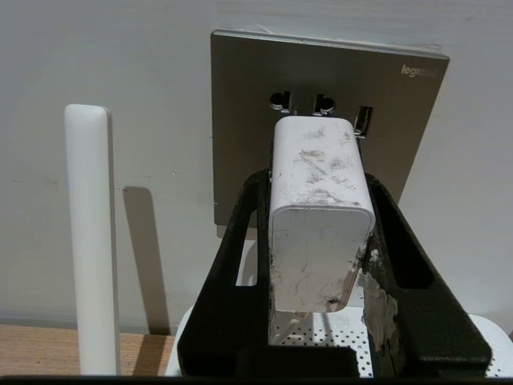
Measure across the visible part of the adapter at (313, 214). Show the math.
Physical size ~ 3.0 cm
Edges: (269, 214), (374, 214)
Size in the image = 374 - 269 = 105 px
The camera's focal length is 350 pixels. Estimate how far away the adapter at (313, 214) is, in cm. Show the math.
Depth = focal length * physical size / size in the image = 350 * 3.0 / 105 = 10.0 cm
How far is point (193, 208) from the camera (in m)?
0.174
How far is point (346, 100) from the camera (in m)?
0.137
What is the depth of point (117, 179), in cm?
16.5
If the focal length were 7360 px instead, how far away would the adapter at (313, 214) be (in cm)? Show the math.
Depth = focal length * physical size / size in the image = 7360 * 3.0 / 105 = 210.3 cm
